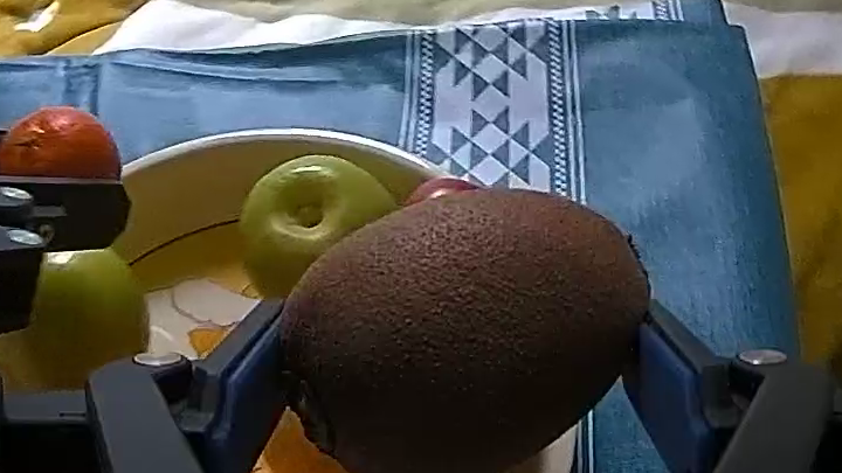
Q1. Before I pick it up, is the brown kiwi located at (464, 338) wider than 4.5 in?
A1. no

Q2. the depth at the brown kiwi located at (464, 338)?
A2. Close to 118 mm.

